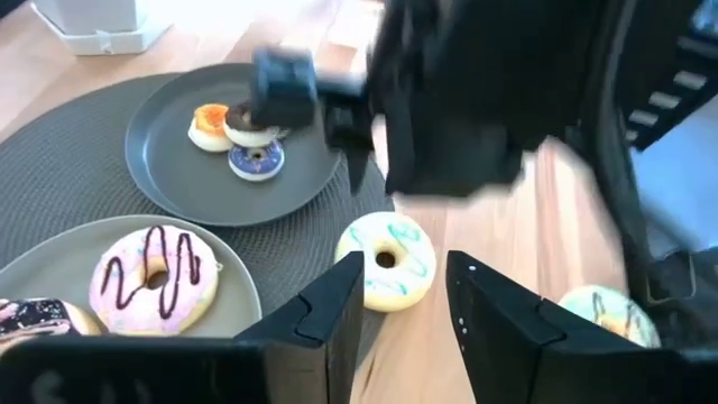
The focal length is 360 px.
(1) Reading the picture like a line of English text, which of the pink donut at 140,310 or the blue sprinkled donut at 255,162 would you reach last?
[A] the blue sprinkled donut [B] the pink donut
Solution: [A]
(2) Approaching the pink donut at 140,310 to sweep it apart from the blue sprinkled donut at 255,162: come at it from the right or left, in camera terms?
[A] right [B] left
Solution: [A]
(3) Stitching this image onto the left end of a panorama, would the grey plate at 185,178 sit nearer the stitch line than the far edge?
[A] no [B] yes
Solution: [A]
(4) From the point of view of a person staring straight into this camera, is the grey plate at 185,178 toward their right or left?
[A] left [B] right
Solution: [B]
